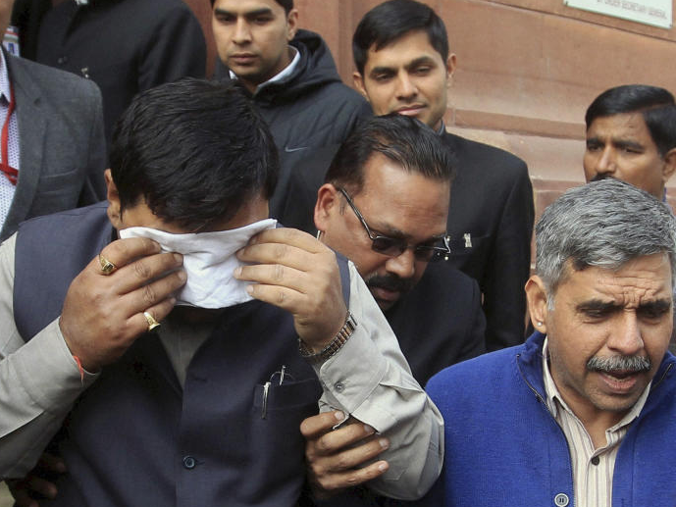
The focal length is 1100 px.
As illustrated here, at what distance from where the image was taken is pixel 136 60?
4.75m

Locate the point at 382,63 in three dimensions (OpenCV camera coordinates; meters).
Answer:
(0.18, -0.79, 4.62)

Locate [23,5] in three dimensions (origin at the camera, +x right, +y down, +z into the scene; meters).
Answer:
(-1.46, -1.15, 5.10)

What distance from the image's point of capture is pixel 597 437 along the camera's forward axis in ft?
9.28

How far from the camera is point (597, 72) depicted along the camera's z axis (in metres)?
8.28

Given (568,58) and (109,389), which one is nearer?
(109,389)

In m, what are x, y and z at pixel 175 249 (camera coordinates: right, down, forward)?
(-0.34, -0.01, 2.28)

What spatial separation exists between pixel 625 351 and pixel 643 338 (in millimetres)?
73

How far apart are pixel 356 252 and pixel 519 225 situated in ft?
3.78

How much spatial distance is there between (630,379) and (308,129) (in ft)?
6.99

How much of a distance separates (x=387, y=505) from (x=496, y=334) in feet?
4.79

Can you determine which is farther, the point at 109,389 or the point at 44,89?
the point at 44,89

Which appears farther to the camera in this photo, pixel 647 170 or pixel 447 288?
pixel 647 170

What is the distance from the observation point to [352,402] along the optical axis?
2.30 m

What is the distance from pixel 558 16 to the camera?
7.90m

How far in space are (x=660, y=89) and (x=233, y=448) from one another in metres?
3.98

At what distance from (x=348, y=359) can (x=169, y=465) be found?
44 cm

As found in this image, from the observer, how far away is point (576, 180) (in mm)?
7586

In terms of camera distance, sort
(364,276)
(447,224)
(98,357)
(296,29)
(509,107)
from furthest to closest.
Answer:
1. (509,107)
2. (296,29)
3. (447,224)
4. (364,276)
5. (98,357)

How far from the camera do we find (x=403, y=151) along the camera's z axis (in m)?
3.51

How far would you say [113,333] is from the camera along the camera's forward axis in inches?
85.8

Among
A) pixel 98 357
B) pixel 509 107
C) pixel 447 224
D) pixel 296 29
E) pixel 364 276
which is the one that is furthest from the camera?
pixel 509 107

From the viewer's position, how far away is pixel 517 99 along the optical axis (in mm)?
7588
